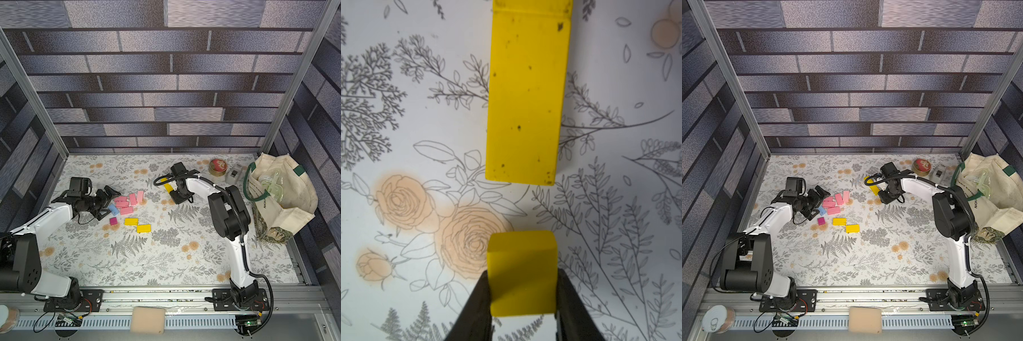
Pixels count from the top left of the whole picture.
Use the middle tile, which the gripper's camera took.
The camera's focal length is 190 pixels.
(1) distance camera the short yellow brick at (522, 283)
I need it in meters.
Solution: 0.082 m
